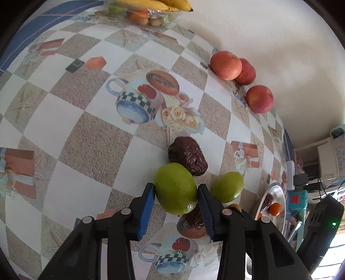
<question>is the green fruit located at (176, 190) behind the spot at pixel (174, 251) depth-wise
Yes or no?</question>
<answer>no</answer>
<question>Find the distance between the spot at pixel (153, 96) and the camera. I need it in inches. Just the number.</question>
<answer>6.2</answer>
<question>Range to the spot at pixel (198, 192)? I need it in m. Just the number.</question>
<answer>0.111</answer>
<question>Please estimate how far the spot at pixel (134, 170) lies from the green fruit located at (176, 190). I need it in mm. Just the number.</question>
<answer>52</answer>
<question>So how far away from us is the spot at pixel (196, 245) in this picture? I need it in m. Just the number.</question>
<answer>0.142</answer>
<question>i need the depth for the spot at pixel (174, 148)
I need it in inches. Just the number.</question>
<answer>5.3</answer>
